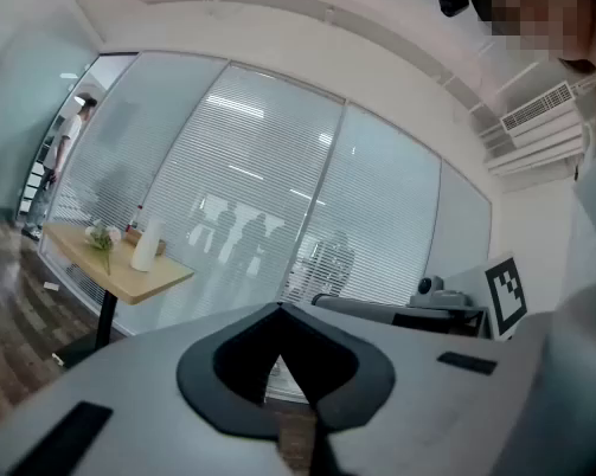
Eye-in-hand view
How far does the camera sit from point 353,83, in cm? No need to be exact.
122 centimeters.
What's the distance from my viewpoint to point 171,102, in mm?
959 millimeters.
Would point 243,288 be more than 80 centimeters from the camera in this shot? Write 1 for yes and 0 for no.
1
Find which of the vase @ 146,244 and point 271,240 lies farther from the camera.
Point 271,240.
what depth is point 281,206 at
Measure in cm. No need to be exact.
113 centimeters.
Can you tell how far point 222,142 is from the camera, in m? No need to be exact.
1.06 meters.
